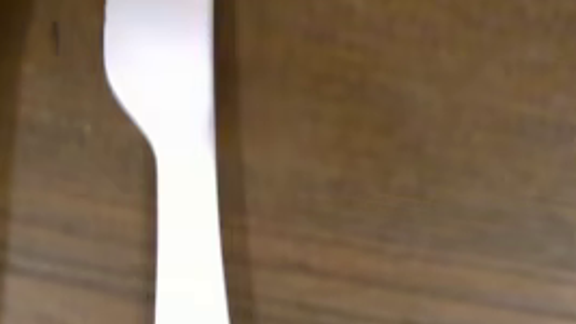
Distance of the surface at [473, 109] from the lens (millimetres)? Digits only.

145

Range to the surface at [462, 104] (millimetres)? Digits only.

145

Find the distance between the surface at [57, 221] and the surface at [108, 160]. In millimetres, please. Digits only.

18

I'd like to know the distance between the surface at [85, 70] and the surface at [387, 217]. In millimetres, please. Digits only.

71

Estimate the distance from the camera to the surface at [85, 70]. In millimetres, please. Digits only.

148

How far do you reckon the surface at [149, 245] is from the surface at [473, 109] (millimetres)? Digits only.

74

